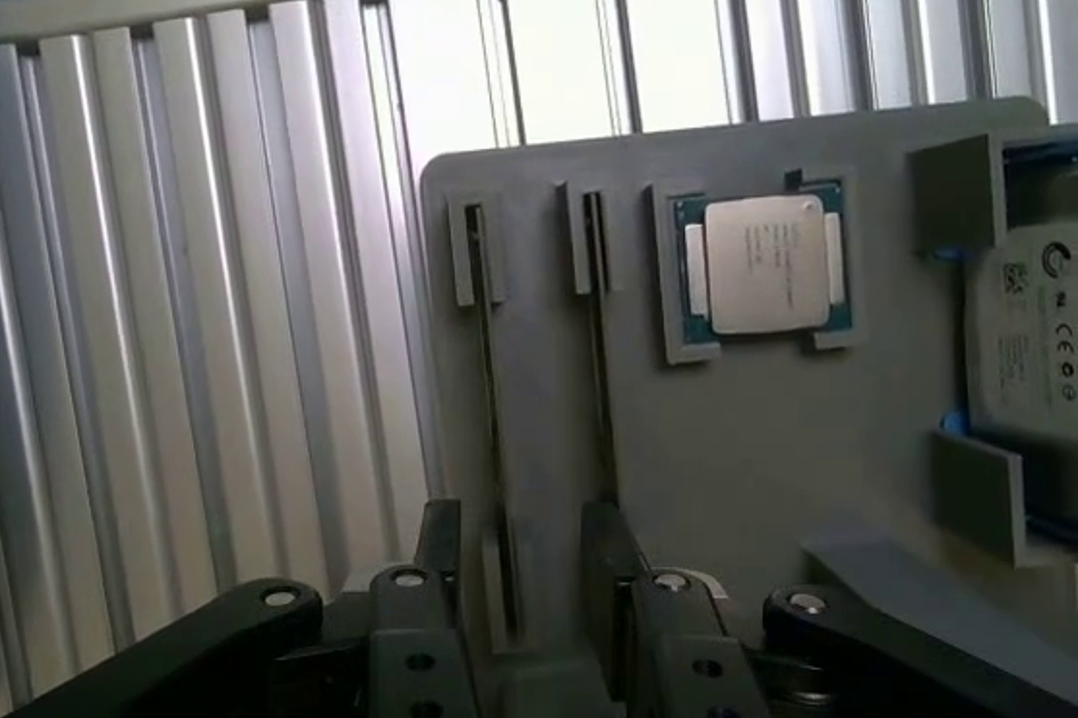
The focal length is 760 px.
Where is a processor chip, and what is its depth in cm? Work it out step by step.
Location: (765, 246)
Opposite edges: (764, 198), (771, 331)
Size in pixels = sqrt((771 - 764)**2 + (331 - 198)**2) = 133 px
True size ~ 4.2 cm
Depth = focal length * true size / size in pixels = 760 * 4.2 / 133 = 24.0 cm
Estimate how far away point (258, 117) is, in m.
0.264
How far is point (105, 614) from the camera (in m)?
0.270
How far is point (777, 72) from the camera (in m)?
0.258
